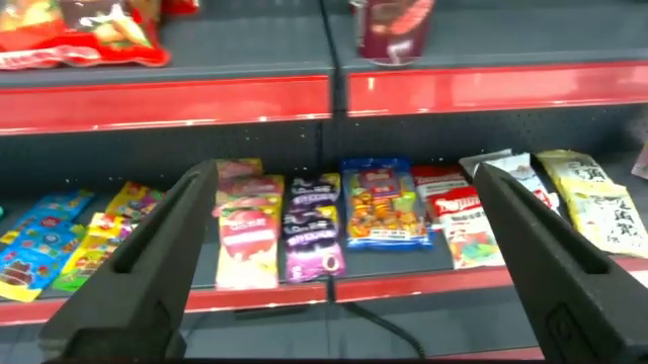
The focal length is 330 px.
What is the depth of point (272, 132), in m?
0.719
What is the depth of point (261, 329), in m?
0.930
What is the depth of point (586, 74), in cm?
31.8
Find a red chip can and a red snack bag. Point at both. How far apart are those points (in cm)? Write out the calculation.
Red chip can: pixel (392, 20), depth: about 28.3 cm
Red snack bag: pixel (73, 31), depth: about 30.5 cm
Difference in the image plane: about 28.9 cm
Depth difference = 30.5 - 28.3 = 2.2 cm
Straight-line distance = sqrt(difference in the image plane^2 + depth difference^2) = sqrt(28.9^2 + 2.2^2) = 29.0 cm
